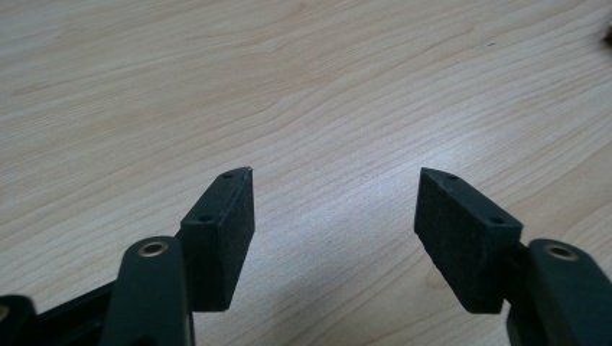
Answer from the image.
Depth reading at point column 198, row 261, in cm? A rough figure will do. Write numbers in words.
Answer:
Seven centimetres.
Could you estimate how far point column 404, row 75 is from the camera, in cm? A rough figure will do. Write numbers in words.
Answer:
Twenty centimetres.
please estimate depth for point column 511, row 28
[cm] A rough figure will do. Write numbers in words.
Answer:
Twenty-three centimetres.
